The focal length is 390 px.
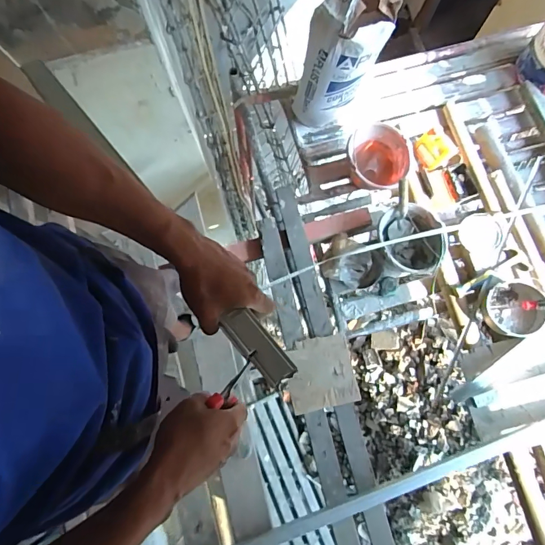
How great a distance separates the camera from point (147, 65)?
3.608 ft

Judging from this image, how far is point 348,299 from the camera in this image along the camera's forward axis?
1469 millimetres

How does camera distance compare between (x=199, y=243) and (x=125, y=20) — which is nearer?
(x=199, y=243)

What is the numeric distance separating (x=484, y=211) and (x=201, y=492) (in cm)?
140.7

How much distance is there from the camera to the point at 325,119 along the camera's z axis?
1.626m

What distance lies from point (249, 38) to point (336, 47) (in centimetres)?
77.2

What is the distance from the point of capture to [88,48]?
1.002 meters

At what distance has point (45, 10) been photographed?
0.870 metres

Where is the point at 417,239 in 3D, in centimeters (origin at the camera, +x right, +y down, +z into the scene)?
(52.3, -11.8, 140.9)

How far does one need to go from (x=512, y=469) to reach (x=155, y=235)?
1450 mm

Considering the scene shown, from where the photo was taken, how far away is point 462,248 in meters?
1.450

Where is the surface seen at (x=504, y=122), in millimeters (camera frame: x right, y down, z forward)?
(967, -629, 1636)

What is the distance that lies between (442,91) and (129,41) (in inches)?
51.33

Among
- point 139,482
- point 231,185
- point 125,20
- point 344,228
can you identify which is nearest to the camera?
point 139,482

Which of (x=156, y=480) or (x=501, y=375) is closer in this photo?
(x=156, y=480)

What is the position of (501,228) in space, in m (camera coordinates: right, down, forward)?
(0.840, -0.161, 1.437)

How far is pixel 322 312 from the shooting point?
1.361 m

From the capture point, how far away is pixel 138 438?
1.418ft

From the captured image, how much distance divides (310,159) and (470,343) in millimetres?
927

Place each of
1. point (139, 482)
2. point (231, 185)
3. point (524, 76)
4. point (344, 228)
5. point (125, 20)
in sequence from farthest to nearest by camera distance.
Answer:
point (231, 185) > point (524, 76) > point (344, 228) > point (125, 20) > point (139, 482)

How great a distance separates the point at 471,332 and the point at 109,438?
1322 millimetres

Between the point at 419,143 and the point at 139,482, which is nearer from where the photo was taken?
the point at 139,482

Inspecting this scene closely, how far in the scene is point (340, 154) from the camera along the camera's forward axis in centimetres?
158.7
